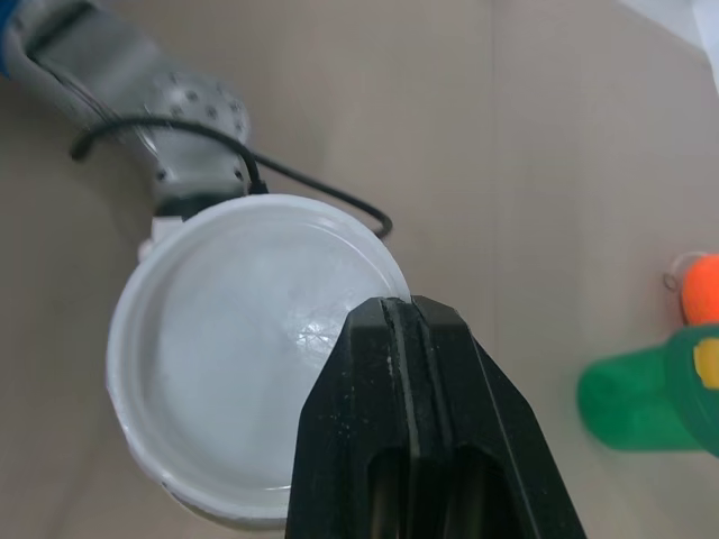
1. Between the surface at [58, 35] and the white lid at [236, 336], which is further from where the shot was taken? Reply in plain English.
Between the white lid at [236, 336] and the surface at [58, 35], the one lying at greater depth is the surface at [58, 35].
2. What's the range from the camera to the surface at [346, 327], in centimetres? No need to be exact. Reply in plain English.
Along the camera's viewing axis, the surface at [346, 327] is 8 centimetres out.
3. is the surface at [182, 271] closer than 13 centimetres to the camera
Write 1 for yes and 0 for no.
1
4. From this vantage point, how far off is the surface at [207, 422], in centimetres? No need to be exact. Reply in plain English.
Seen from the camera, the surface at [207, 422] lies at a depth of 9 centimetres.
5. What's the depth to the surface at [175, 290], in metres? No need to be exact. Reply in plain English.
Seen from the camera, the surface at [175, 290] lies at a depth of 0.10 metres.
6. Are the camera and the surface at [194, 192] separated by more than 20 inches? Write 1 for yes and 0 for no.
0
